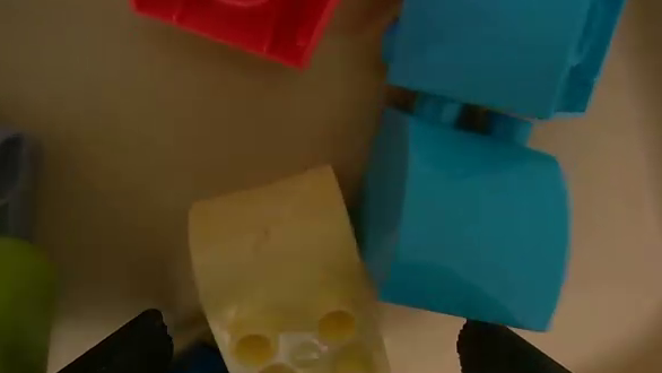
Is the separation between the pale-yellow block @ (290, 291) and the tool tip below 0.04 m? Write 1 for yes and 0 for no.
1
